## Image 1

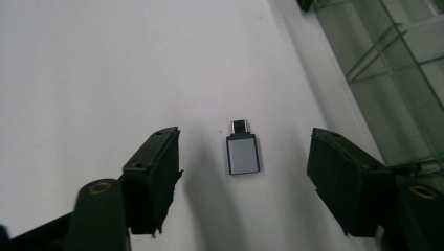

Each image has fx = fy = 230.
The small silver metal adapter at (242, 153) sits 10.8 centimeters from the camera.
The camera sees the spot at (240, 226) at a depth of 10.5 centimeters.
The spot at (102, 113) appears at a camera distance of 12.6 centimeters.
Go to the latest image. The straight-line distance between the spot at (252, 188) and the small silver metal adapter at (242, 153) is 1.8 centimeters.
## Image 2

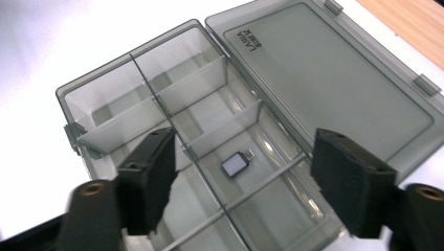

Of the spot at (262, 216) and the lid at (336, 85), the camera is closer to the spot at (262, 216).
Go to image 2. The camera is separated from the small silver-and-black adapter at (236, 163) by 18.2 centimeters.
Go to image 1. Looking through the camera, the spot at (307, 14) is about 13.2 centimeters away.
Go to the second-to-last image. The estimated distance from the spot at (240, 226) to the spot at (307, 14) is 12.2 centimeters.
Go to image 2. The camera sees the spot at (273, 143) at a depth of 19.2 centimeters.
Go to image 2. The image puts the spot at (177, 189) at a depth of 18.3 centimeters.
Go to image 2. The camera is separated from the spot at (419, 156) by 17.9 centimeters.
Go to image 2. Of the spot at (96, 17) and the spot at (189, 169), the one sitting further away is the spot at (96, 17).
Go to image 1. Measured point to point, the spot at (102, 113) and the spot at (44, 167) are 4.1 centimeters apart.
